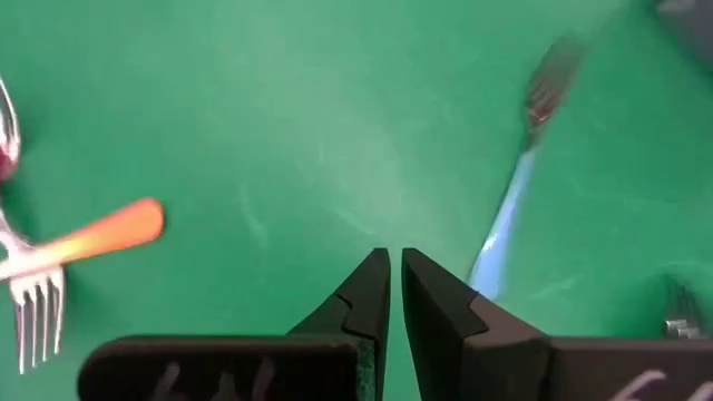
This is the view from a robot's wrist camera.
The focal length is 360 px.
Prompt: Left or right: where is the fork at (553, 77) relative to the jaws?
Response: From what I can see, right.

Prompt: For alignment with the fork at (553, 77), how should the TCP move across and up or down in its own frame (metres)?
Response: Move 0.115 m to the right and 0.050 m up.

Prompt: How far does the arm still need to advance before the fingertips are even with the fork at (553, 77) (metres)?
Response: Roughly 0.155 m.

